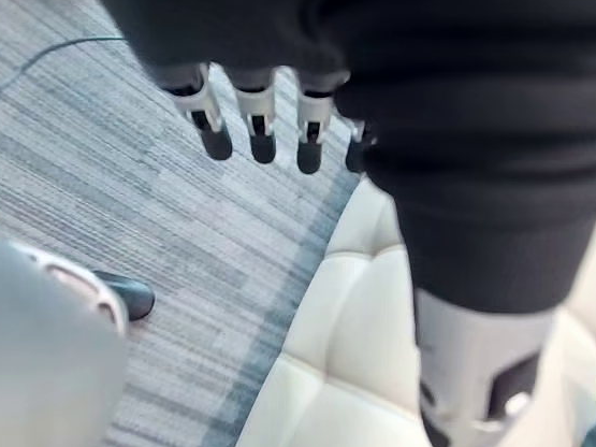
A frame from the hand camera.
In this image, which is closer: the spot at (593,320) or the spot at (37,234)?
1) the spot at (37,234)
2) the spot at (593,320)
Answer: 2)
Find the distance between the spot at (518,366) and the camera.
1) 38.8 cm
2) 10.3 cm
3) 24.9 cm
4) 16.0 cm
Answer: 2)
The spot at (23,291) is how far from the camera?
1) 10.6 cm
2) 22.9 cm
3) 15.6 cm
Answer: 3)
Which is the closer of the two, the spot at (478,370) or the spot at (89,40)?
1) the spot at (89,40)
2) the spot at (478,370)
Answer: 2)
